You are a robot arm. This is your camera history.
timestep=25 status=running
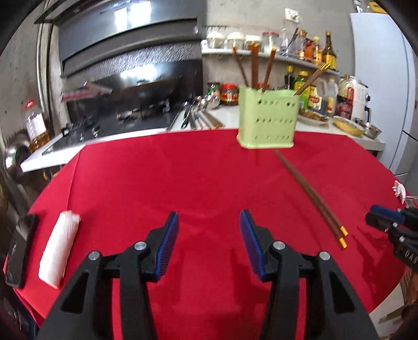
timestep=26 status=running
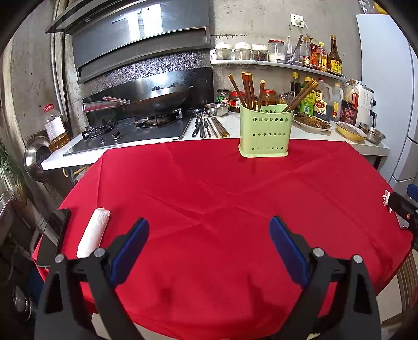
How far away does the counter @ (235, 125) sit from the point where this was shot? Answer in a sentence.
The z-distance from the camera to the counter @ (235, 125) is 655 millimetres.

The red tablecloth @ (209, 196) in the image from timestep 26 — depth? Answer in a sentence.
The distance from the camera to the red tablecloth @ (209, 196) in the image from timestep 26 is 320 millimetres.

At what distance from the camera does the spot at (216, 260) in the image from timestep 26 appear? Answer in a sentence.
Relative to the camera, the spot at (216, 260) in the image from timestep 26 sits at a depth of 211 millimetres.

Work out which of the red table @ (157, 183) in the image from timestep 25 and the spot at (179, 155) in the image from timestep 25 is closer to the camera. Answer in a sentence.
Between the spot at (179, 155) in the image from timestep 25 and the red table @ (157, 183) in the image from timestep 25, the nearer to the camera turns out to be the red table @ (157, 183) in the image from timestep 25.

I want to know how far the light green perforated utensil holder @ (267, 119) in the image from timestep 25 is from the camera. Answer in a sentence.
The camera is separated from the light green perforated utensil holder @ (267, 119) in the image from timestep 25 by 321 millimetres.

